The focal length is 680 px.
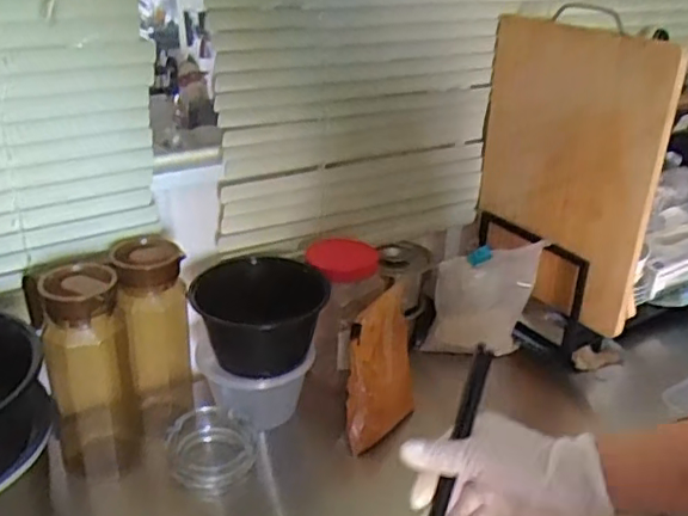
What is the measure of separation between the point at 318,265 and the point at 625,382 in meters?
0.52

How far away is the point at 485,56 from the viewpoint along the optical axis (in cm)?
100.1

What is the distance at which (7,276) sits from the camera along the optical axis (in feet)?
2.37

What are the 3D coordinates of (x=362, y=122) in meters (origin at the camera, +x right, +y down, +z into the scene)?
(0.025, -0.183, 0.921)

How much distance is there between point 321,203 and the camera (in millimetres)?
935

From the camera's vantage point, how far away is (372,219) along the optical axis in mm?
998

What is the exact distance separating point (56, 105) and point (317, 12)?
0.34 m

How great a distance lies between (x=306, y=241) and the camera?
942 mm

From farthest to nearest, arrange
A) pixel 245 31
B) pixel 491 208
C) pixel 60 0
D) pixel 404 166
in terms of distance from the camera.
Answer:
pixel 491 208, pixel 404 166, pixel 245 31, pixel 60 0

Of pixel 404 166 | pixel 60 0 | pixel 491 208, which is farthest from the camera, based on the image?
pixel 491 208

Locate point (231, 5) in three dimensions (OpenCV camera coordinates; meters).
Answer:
(-0.126, -0.283, 0.763)

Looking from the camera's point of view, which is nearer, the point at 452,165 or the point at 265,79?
the point at 265,79

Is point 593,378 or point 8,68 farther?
point 593,378

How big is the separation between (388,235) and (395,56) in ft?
0.85

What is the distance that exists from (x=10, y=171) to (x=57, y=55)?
126 millimetres

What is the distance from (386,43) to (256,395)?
0.47 m

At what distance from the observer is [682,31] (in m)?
1.27

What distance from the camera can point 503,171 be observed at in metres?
1.09

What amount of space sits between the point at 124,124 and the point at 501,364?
626 mm

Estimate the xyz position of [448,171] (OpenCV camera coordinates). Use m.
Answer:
(0.161, -0.134, 1.054)

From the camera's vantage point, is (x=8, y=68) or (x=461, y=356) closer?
(x=8, y=68)

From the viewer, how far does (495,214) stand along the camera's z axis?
1.09m

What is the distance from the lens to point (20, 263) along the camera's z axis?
28.63 inches
